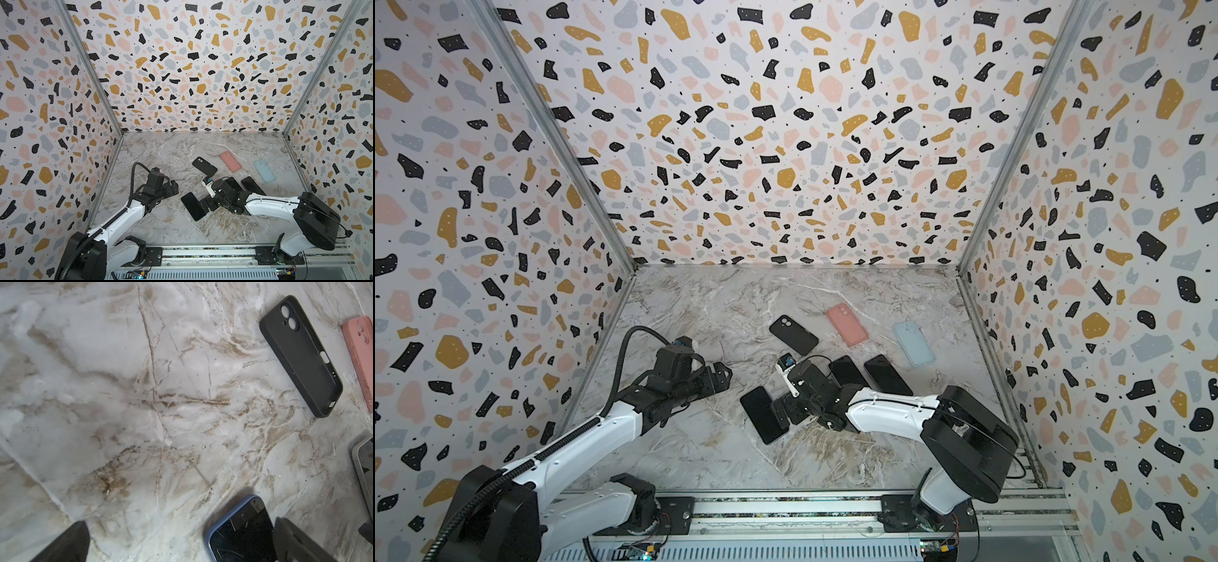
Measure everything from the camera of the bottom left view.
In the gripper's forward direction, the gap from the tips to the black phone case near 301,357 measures 21 centimeters.
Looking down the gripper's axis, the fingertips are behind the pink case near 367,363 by 27 centimeters.
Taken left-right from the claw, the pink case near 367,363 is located 32 centimeters right.
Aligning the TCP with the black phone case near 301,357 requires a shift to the right.
